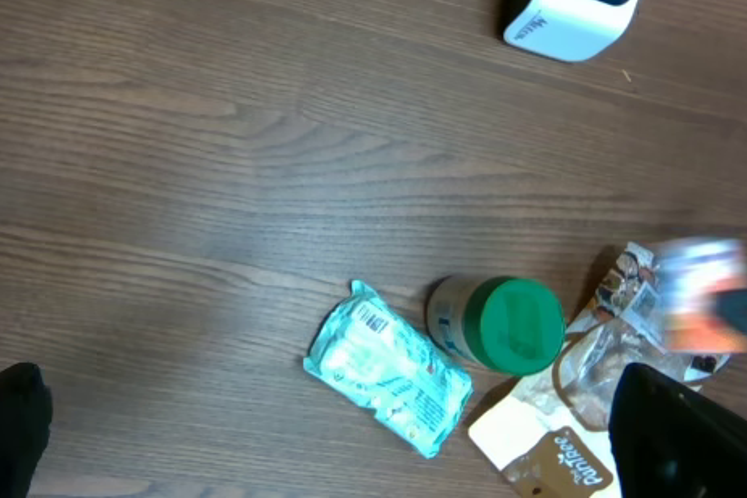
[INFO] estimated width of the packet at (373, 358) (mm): 70
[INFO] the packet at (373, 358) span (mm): 121
